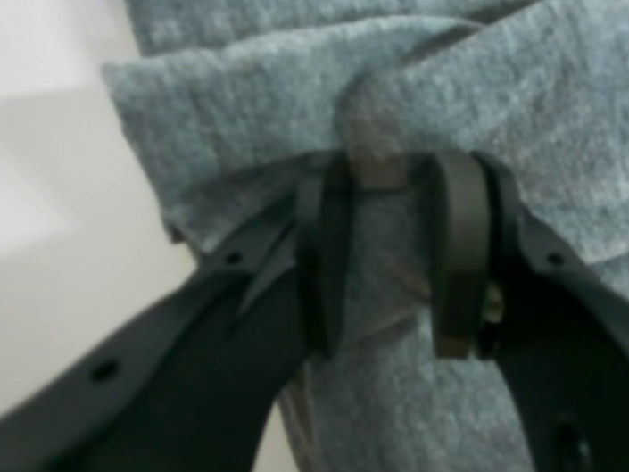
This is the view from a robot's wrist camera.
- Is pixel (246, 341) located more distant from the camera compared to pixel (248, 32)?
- no
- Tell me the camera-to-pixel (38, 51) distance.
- 12.0 cm
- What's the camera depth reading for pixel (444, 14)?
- 10.7 cm
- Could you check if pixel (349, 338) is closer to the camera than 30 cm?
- yes
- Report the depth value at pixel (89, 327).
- 13.2 cm
